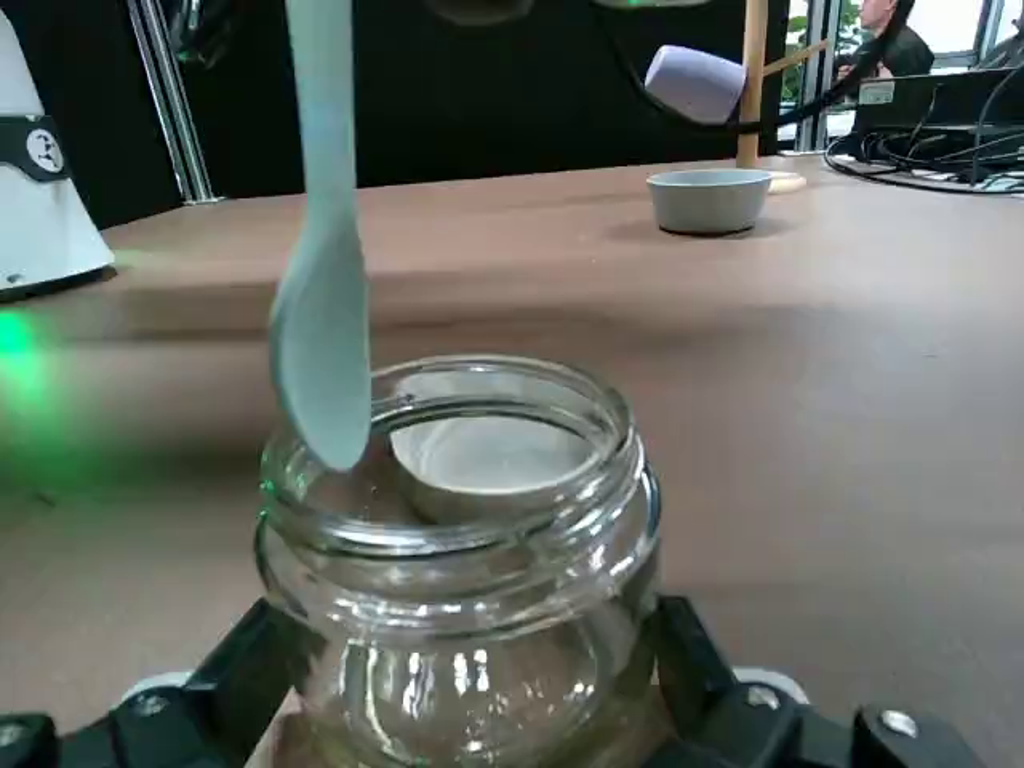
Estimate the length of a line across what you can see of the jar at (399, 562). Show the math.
Actual size ≈ 8.2 cm
Edge pixels: (258, 562), (655, 562)
Size in pixels = 655 - 258 = 397 px
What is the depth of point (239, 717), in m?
0.111
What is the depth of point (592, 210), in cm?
76.0
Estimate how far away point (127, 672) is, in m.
0.163
